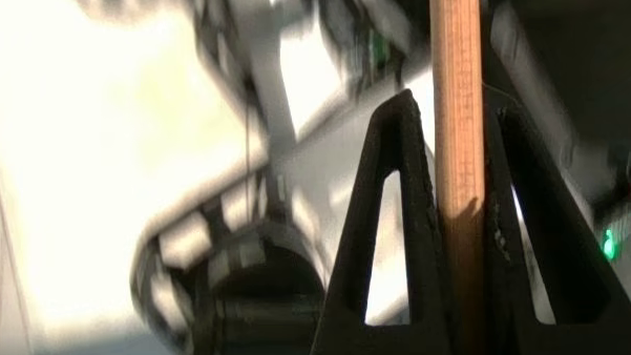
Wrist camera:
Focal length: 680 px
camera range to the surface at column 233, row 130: 112.9 centimeters
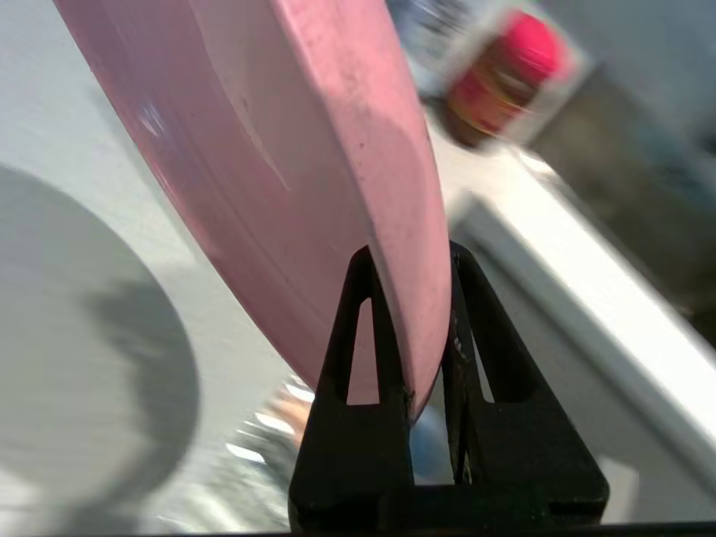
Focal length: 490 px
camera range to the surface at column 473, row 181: 47.1 centimeters
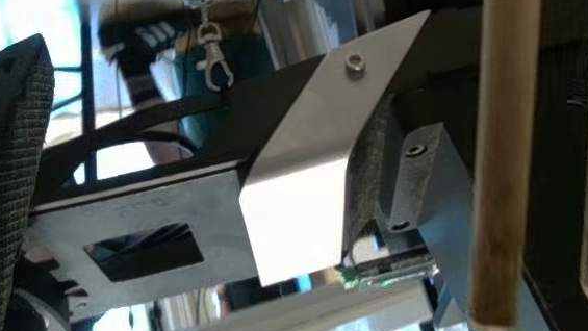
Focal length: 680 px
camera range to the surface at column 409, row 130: 31.1 centimeters
